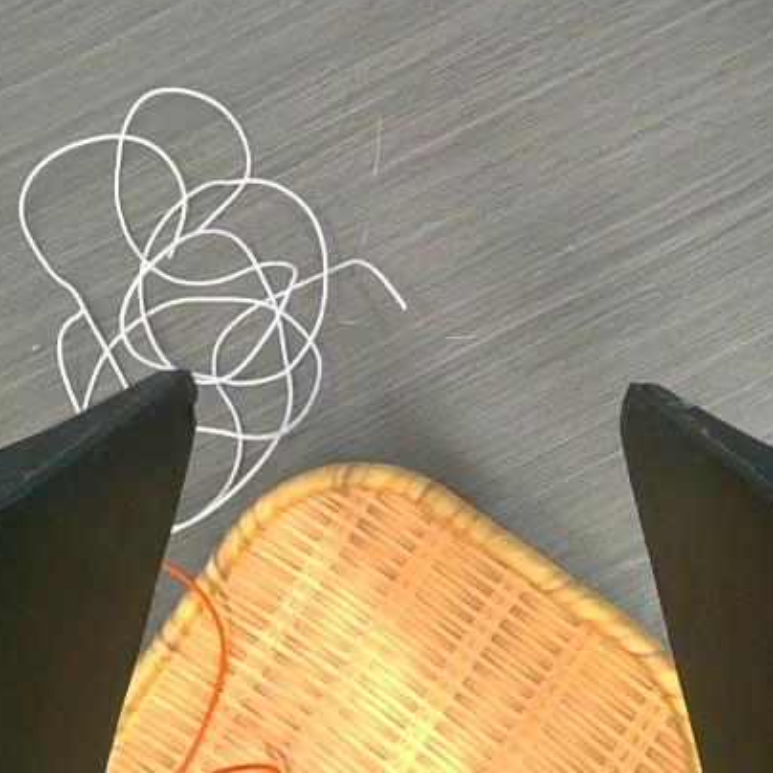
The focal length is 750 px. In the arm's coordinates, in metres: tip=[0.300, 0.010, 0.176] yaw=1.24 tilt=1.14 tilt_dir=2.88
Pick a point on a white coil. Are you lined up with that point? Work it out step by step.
White coil: pixel (205, 232)
Spot straight below the gripper: (466, 459)
Error right in the picture ≈ -0.102 m
Error up in the picture ≈ 0.089 m
Picture right, in the arm's axes = (cos(yaw), sin(yaw)) = (cos(1.24), sin(1.24)) = (0.325, 0.946)
Picture up, in the arm's axes = (-sin(yaw), cos(yaw)) = (-0.946, 0.325)
Move = error right × picture right + error up × picture up = -0.102 × (0.325, 0.946) + 0.089 × (-0.946, 0.325) = (-0.117, -0.068) m
Goal = tip + move = (0.300, 0.010) + (-0.117, -0.068) = (0.183, -0.058) m
Distance to move = √((-0.117)² + (-0.068)²) = 0.135 m
Lined up (within 0.02 m)? 0.135 ≥ 0.02, so no
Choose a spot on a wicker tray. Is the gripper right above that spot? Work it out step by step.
Wicker tray: pixel (377, 620)
Spot straight below the gripper: (466, 459)
Error right in the picture ≈ -0.033 m
Error up in the picture ≈ -0.060 m
Picture right, in the arm's axes = (cos(yaw), sin(yaw)) = (cos(1.24), sin(1.24)) = (0.325, 0.946)
Picture up, in the arm's axes = (-sin(yaw), cos(yaw)) = (-0.946, 0.325)
Move = error right × picture right + error up × picture up = -0.033 × (0.325, 0.946) + (-0.060) × (-0.946, 0.325) = (0.046, -0.051) m
Goal = tip + move = (0.300, 0.010) + (0.046, -0.051) = (0.346, -0.041) m
Distance to move = √(0.046² + (-0.051)²) = 0.069 m
Lined up (within 0.02 m)? 0.069 ≥ 0.02, so no
